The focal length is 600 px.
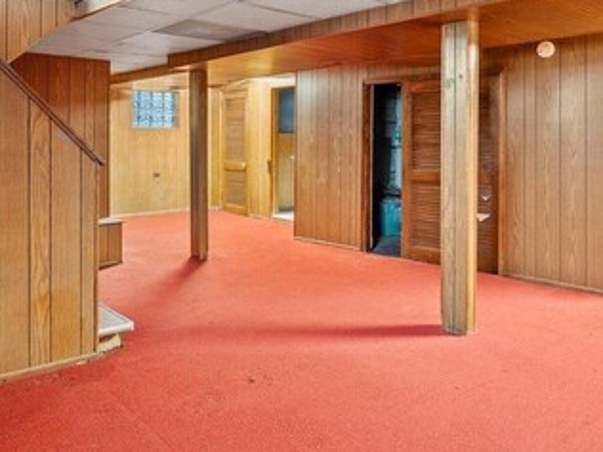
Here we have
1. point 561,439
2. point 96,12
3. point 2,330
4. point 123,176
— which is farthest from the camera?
point 123,176

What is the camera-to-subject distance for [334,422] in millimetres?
2726

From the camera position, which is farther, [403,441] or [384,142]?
[384,142]

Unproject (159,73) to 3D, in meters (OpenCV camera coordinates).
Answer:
(-1.64, -1.78, 6.89)

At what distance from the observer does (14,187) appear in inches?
126

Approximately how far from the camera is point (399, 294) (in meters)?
4.86

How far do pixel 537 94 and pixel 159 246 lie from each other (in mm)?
4454

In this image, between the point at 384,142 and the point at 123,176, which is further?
the point at 123,176

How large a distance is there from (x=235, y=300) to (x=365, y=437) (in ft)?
7.62

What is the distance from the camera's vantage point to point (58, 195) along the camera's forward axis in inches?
132

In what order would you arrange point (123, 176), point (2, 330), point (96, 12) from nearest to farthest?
point (2, 330)
point (96, 12)
point (123, 176)

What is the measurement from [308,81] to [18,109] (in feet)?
14.9

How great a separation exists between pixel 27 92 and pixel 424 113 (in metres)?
3.89

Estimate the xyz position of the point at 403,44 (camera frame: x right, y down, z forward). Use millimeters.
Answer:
(835, -1477, 4711)

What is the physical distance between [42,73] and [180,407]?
14.5ft

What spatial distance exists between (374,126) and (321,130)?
716 mm

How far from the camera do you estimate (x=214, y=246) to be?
23.1ft

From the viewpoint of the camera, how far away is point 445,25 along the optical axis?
377cm

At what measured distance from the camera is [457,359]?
11.3 feet

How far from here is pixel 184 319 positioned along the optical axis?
169 inches

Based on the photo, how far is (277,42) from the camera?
478 cm

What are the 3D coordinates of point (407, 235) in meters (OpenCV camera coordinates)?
(1.11, 0.08, 6.18)

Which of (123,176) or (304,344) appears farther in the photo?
(123,176)
